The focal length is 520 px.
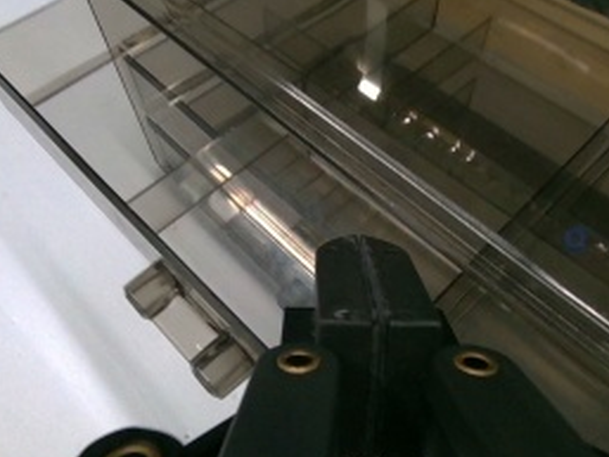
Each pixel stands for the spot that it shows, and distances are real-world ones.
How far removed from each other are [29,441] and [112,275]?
0.230 feet

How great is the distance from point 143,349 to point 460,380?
0.164m

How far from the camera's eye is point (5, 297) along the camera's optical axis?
22.0 centimetres

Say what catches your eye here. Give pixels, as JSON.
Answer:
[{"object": "small handle", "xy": [183, 320]}]

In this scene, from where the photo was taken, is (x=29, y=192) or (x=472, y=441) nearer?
(x=472, y=441)

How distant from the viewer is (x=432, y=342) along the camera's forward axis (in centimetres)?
7.5

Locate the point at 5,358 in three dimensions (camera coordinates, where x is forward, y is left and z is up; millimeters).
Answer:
(205, 120, -52)

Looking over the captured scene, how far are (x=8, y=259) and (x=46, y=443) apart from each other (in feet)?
0.285

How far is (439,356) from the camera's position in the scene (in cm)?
7.1

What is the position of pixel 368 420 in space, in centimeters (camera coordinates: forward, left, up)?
(7.6, -1.0, -2.9)

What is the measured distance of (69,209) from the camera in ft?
0.794

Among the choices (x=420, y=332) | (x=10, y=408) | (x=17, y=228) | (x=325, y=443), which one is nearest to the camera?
(x=325, y=443)

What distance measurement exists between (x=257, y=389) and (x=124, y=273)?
17.4 centimetres

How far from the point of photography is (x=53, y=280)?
0.222 metres

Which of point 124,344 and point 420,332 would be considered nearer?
point 420,332

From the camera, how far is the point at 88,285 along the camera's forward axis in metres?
0.220

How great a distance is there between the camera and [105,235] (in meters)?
0.233

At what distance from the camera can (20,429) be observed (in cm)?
19.0
